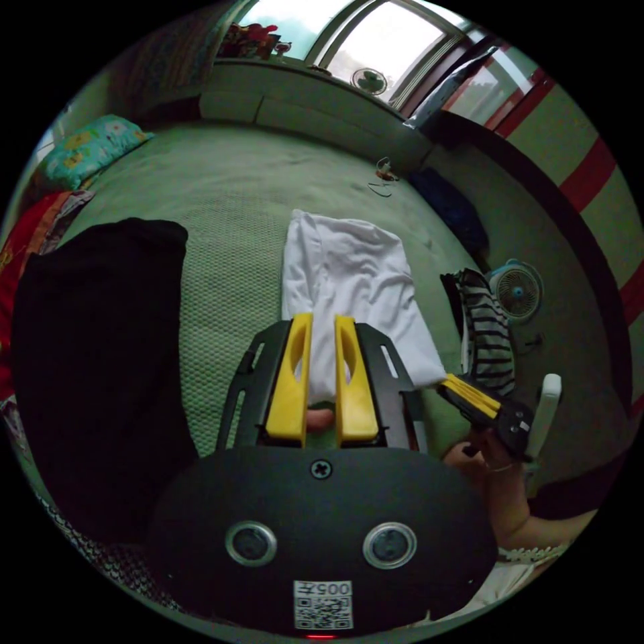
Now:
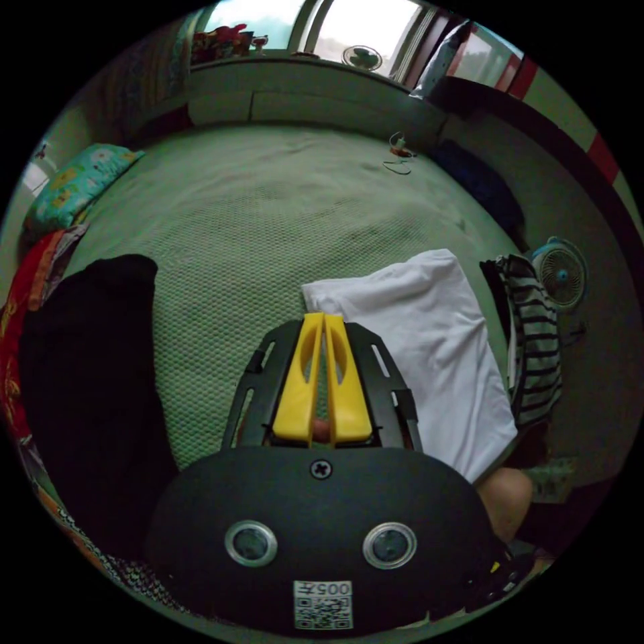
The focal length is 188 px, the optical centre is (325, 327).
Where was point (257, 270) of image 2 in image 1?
[267, 256]
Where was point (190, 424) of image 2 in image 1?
[202, 375]
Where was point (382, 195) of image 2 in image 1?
[364, 213]
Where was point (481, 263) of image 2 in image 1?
[441, 276]
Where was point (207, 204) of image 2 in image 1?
[222, 196]
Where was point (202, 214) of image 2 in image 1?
[218, 204]
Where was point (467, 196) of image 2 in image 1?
[438, 221]
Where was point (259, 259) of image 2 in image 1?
[268, 249]
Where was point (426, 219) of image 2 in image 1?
[399, 236]
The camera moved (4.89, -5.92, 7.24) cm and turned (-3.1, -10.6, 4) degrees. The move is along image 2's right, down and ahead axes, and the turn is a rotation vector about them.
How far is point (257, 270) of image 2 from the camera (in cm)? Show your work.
In image 1: (267, 256)
Lens distortion: small
Without the rotation = (267, 256) rotated by (3.1, 10.6, -4) degrees = (298, 250)
Disparity in x = 298 - 257 = 41 px
Pixels from centre = 298 - 325 = -27 px
Depth = (focal length * move right - pixels from centre * move ahead) / disparity = (188 * 4.89 - (-27) * 7.24) / 41 = (919.32 - (-195.48)) / 41 = 1114.8 / 41 = 27.2 cm
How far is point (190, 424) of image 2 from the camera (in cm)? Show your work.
In image 1: (202, 375)
Lens distortion: too large to triangulate
Depth ~ 18.3 cm
